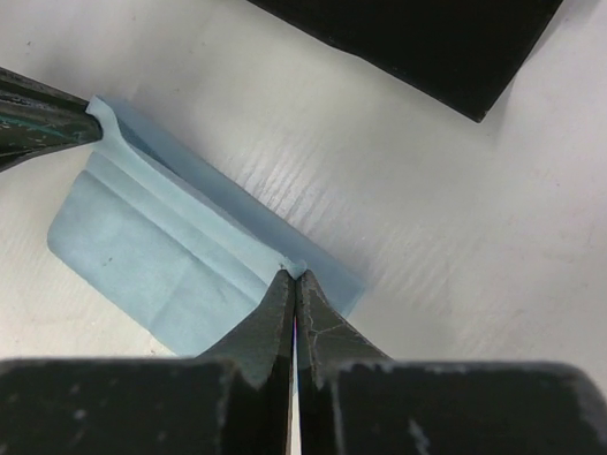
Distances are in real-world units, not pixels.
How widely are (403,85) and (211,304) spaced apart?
0.118 m

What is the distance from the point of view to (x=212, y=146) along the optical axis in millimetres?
193

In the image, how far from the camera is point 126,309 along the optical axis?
0.197 metres

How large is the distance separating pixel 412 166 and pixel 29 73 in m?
0.188

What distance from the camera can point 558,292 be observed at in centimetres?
15.9

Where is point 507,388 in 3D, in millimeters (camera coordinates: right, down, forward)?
(15, 12, 33)

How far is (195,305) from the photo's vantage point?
0.190 metres

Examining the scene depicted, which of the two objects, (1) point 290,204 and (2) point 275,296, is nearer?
(2) point 275,296

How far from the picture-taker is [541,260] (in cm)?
16.1

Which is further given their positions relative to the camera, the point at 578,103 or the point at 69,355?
the point at 69,355

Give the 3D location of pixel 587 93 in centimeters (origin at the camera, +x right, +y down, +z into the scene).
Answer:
(10.2, -4.8, 16.1)

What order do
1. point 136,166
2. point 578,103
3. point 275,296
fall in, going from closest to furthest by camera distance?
point 275,296, point 578,103, point 136,166

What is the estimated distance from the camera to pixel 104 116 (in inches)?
7.22

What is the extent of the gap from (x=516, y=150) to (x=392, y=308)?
0.074m

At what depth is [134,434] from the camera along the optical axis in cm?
3.1

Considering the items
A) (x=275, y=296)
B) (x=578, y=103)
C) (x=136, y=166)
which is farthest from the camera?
(x=136, y=166)

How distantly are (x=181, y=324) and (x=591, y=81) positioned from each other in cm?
18.4

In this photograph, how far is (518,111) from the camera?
0.165 m

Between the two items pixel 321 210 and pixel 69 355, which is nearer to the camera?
pixel 321 210

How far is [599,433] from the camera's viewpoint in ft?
0.102

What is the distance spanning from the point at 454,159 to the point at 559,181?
0.122 ft

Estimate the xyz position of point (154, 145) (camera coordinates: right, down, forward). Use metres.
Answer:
(-0.066, -0.036, 0.198)

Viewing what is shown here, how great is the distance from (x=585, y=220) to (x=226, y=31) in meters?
0.161
